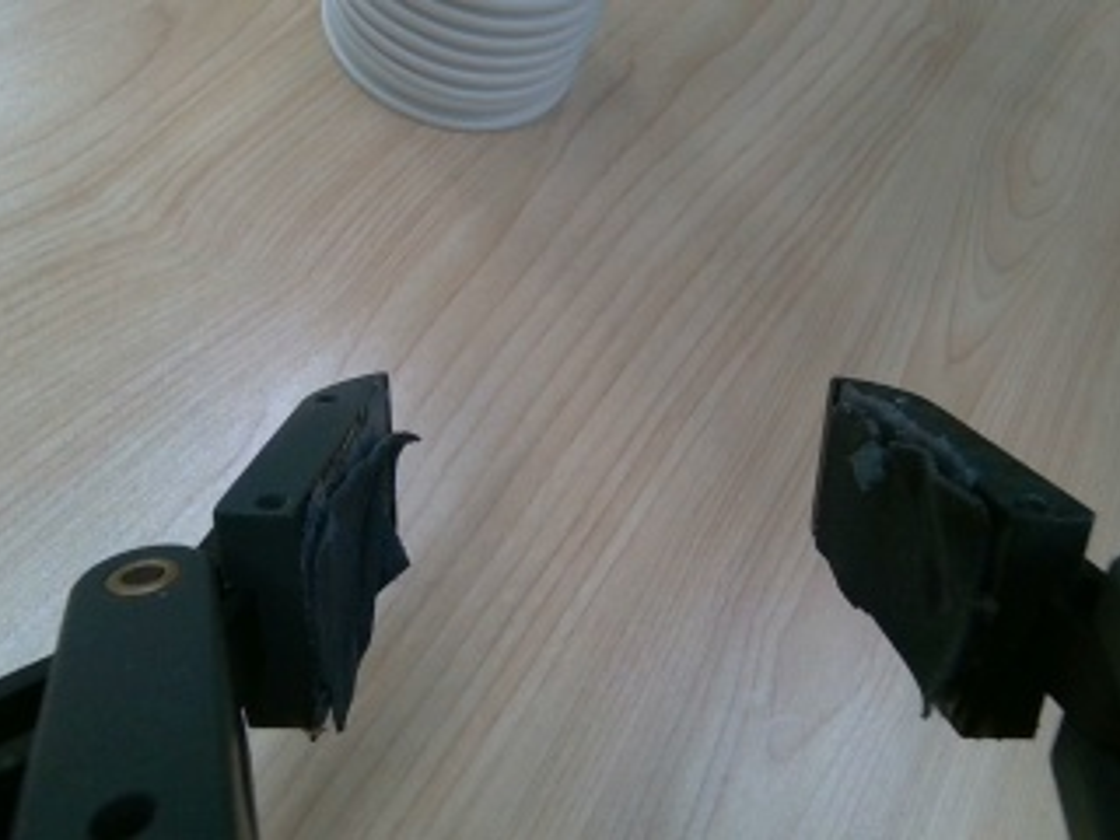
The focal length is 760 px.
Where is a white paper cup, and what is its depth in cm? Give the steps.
Pixel: (467, 61)
Opposite edges: (341, 64), (579, 64)
Size in the image = 579 - 341 = 238 px
Real size ~ 6.3 cm
Depth = focal length * real size / size in the image = 760 * 6.3 / 238 = 20.1 cm
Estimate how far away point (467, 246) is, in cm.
18.9
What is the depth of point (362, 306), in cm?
17.5
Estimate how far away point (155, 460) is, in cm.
14.9
